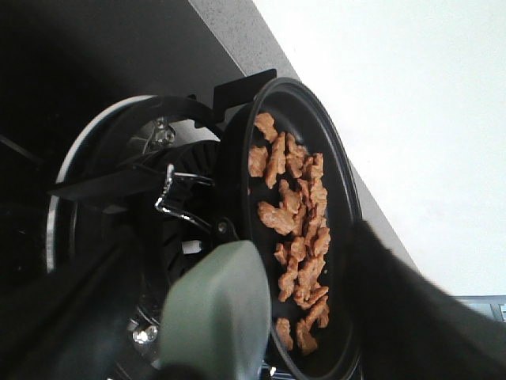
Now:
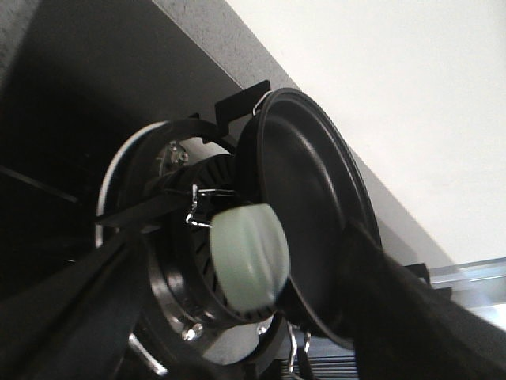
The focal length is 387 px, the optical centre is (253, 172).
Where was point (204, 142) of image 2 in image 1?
[196, 126]
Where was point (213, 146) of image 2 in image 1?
[204, 132]
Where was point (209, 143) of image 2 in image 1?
[202, 128]
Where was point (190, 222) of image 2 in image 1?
[161, 208]
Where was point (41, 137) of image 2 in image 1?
[4, 86]
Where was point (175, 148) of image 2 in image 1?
[161, 126]
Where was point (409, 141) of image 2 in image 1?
[411, 163]
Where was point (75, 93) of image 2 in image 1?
[55, 45]
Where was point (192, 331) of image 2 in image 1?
[145, 333]
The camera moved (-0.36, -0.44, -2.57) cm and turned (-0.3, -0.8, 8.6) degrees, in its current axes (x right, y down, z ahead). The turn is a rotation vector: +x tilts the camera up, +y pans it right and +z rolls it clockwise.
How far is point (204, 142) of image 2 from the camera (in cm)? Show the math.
In image 1: (196, 126)
Lens distortion: small
With the camera's turn undone = (196, 126) rotated by (0.3, 0.8, -8.6) degrees = (195, 133)
Disparity in x = 195 − 204 = -9 px, too small to triangulate
Depth ≈ 29.6 cm
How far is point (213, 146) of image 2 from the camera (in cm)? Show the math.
In image 1: (204, 132)
Lens distortion: small
With the camera's turn undone = (204, 132) rotated by (0.3, 0.8, -8.6) degrees = (204, 137)
Disparity in x = 204 − 213 = -9 px, too small to triangulate
Depth ≈ 31.1 cm
